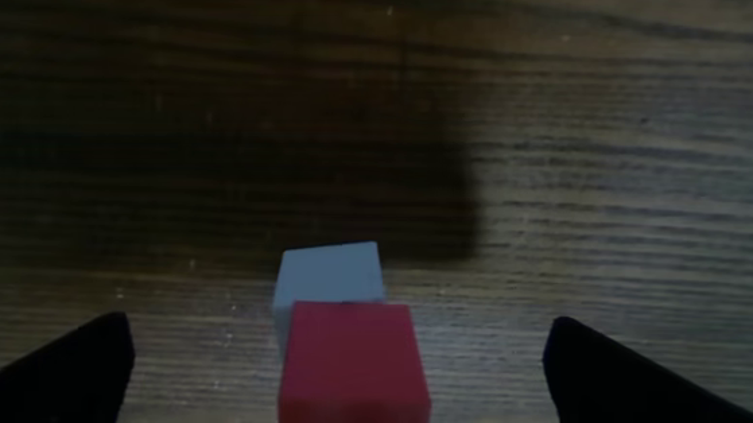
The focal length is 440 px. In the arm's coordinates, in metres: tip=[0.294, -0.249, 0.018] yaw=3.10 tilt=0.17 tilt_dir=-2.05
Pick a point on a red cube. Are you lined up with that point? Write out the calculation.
Red cube: pixel (354, 361)
Going straight down, the gripper lands at: (332, 277)
Offset right in the picture ≈ 0.004 m
Offset up in the picture ≈ 0.009 m (as if seen from straight overhead; perspective puts the point's pixel below the landing spot)
Picture right, in the arm's axes = (cos(yaw), sin(yaw)) = (cos(3.10), sin(3.10)) = (-0.999, 0.042)
Picture up, in the arm's axes = (-sin(yaw), cos(yaw)) = (-0.042, -0.999)
Move = offset right · picture right + offset up · picture up = 0.004 · (-0.999, 0.042) + 0.009 · (-0.042, -0.999) = (-0.004, -0.009) m
New position = tip + move = (0.294, -0.249) + (-0.004, -0.009) = (0.290, -0.258) m
Length of the move = √((-0.004)² + (-0.009)²) = 0.010 m
Lined up (within 0.02 m)? 0.010 < 0.02, so yes
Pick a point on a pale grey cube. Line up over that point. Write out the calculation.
Pale grey cube: pixel (329, 271)
Going straight down, the gripper lands at: (332, 277)
Offset right in the picture ≈ 0.000 m
Offset up in the picture ≈ 0.009 m
Picture right, in the arm's axes = (cos(yaw), sin(yaw)) = (cos(3.10), sin(3.10)) = (-0.999, 0.042)
Picture up, in the arm's axes = (-sin(yaw), cos(yaw)) = (-0.042, -0.999)
Move = offset right · picture right + offset up · picture up = 0.000 · (-0.999, 0.042) + 0.009 · (-0.042, -0.999) = (0.000, -0.009) m
New position = tip + move = (0.294, -0.249) + (0.000, -0.009) = (0.294, -0.258) m
Length of the move = √(0.000² + (-0.009)²) = 0.009 m
Lined up to begin with (within 0.02 m)? 0.009 < 0.02, so yes
